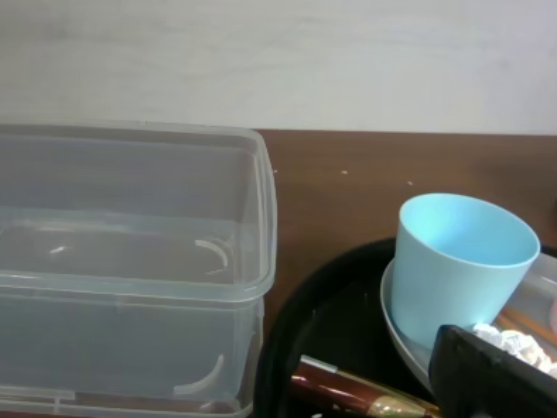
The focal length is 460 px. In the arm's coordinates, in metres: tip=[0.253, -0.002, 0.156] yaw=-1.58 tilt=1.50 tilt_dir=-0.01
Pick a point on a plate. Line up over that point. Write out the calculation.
Plate: pixel (536, 294)
Going straight down, the gripper lands: below the image
Error right in the image ≈ 0.258 m
Error up in the image ≈ 0.199 m
Image right, in the arm's axes = (cos(yaw), sin(yaw)) = (cos(-1.58), sin(-1.58)) = (-0.009, -1.000)
Image up, in the arm's axes = (-sin(yaw), cos(yaw)) = (1.000, -0.009)
Move = error right × image right + error up × image up = 0.258 × (-0.009, -1.000) + 0.199 × (1.000, -0.009) = (0.197, -0.260) m
New position = tip + move = (0.253, -0.002) + (0.197, -0.260) = (0.450, -0.262) m
Distance to move = √(0.197² + (-0.260)²) = 0.326 m
Lined up already (within 0.02 m)? 0.326 ≥ 0.02, so no
